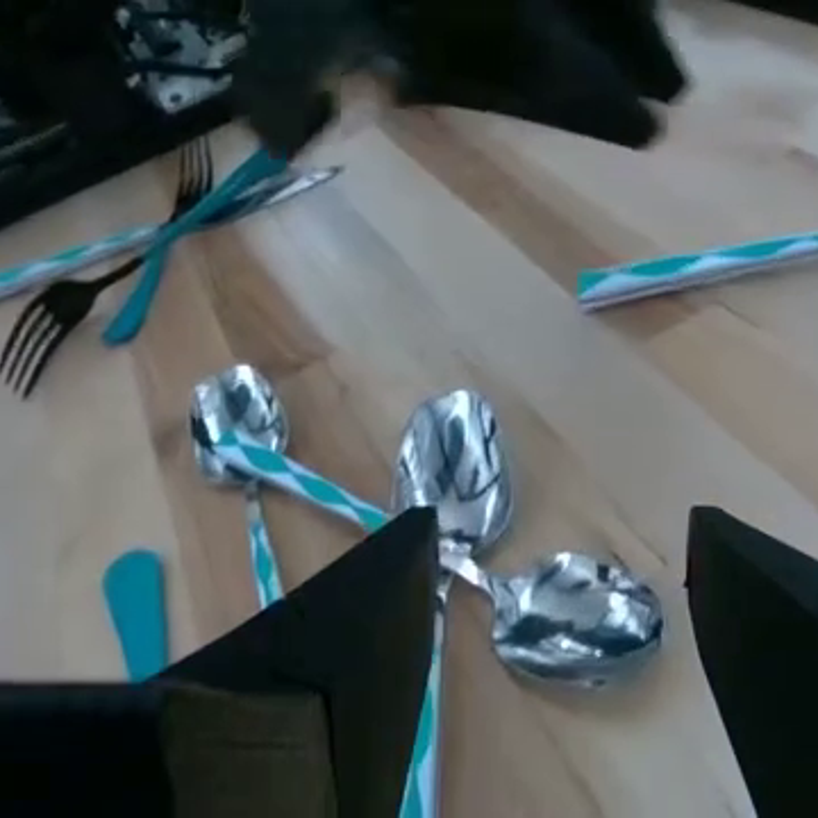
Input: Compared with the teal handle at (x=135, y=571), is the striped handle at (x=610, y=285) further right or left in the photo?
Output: right
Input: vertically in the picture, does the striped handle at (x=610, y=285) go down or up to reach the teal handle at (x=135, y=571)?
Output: down
